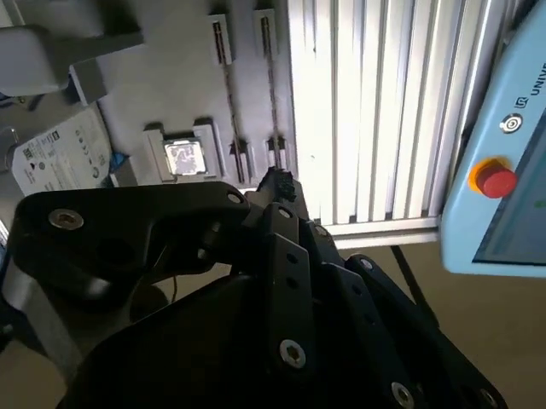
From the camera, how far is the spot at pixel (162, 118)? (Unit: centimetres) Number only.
30.7
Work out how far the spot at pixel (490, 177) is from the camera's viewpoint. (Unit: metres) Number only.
0.292
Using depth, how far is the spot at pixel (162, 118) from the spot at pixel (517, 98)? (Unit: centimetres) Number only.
30.3
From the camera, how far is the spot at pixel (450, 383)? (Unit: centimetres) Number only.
7.6
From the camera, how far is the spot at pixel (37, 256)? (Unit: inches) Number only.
2.5
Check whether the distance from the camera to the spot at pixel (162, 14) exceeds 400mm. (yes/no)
No
